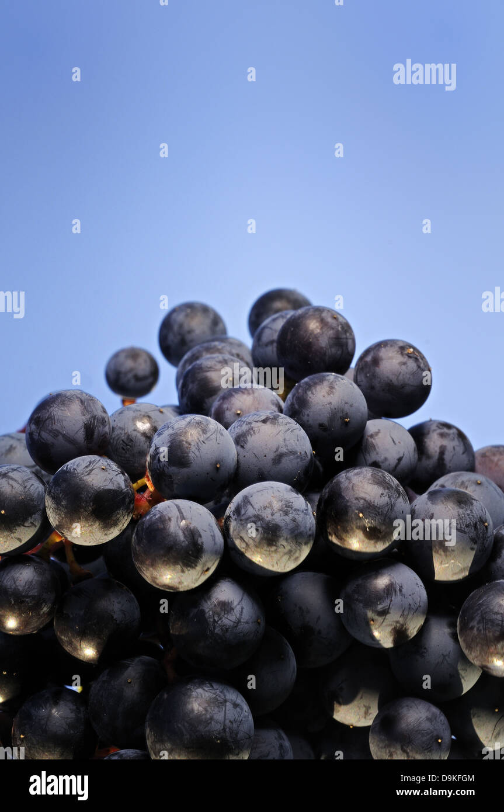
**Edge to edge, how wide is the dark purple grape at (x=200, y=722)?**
15 mm.

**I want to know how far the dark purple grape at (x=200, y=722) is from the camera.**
159 mm.

